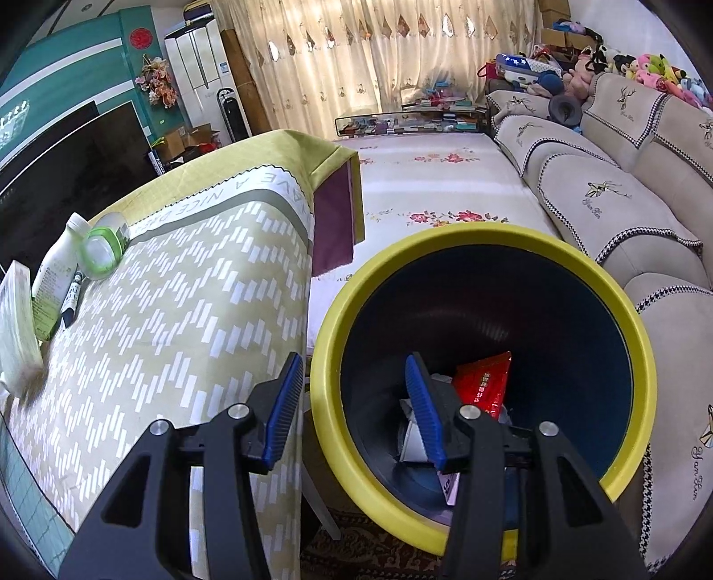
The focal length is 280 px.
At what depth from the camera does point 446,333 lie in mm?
261

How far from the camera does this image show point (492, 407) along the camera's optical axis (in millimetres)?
227

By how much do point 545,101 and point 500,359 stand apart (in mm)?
1901

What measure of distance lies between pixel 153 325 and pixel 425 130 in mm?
2325

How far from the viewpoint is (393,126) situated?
1.981 metres

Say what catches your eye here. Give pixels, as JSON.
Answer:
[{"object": "beige sofa", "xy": [624, 196]}]

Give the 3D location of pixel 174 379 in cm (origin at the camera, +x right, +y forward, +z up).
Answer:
(-8.5, 10.5, -4.1)

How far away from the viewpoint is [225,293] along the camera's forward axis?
0.140m

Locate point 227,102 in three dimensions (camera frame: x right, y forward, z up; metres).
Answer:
(-1.047, 1.699, 1.578)

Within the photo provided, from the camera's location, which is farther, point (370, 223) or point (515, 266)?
point (370, 223)

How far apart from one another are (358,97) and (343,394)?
9.137 ft

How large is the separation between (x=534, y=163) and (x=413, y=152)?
2.773ft

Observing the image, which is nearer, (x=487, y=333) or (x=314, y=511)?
(x=487, y=333)

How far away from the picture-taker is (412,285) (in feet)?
0.696

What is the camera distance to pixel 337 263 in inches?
21.56

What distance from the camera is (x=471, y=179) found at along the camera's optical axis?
4.022 feet

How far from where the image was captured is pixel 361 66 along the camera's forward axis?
1.914 m

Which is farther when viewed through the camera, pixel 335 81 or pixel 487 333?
pixel 335 81
